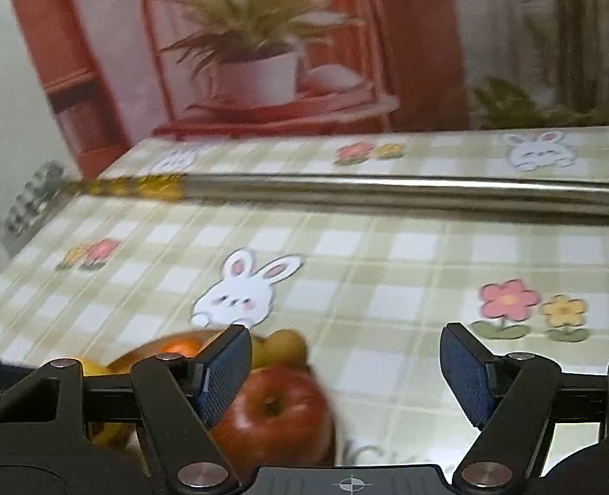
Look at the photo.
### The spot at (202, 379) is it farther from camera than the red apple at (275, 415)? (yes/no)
No

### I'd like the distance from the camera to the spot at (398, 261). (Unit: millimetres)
~372mm

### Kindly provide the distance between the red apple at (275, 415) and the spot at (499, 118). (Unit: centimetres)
~61.8cm

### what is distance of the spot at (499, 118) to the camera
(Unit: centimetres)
~68.2cm

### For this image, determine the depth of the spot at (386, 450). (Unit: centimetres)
~25.1cm

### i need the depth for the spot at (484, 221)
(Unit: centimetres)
~37.8cm

